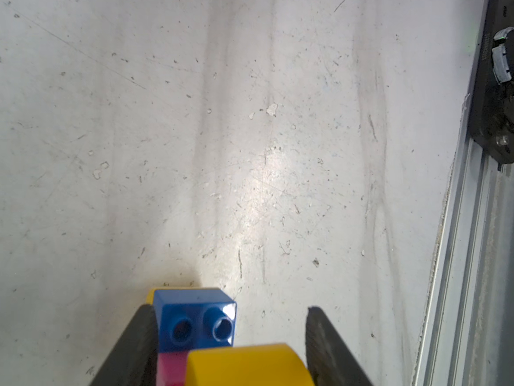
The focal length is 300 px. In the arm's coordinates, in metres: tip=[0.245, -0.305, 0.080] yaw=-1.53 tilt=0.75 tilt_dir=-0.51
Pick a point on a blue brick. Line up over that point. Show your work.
Blue brick: pixel (196, 314)
Spot straight below the gripper: (236, 321)
Gap right in the picture ~ -0.004 m
Gap up in the picture ~ -0.006 m (measured parallel to the ground, though from here the point appears above the landing spot)
Picture right, in the arm's axes = (cos(yaw), sin(yaw)) = (cos(-1.53), sin(-1.53)) = (0.041, -0.999)
Picture up, in the arm's axes = (-sin(yaw), cos(yaw)) = (0.999, 0.041)
Move = gap right * picture right + gap up * picture up = -0.004 * (0.041, -0.999) + (-0.006) * (0.999, 0.041) = (-0.006, 0.004) m
Goal = tip + move = (0.245, -0.305) + (-0.006, 0.004) = (0.239, -0.301) m
Distance to move = sqrt((-0.006)**2 + 0.004**2) = 0.007 m
Lined up already (within 0.02 m)? 0.007 < 0.02, so yes
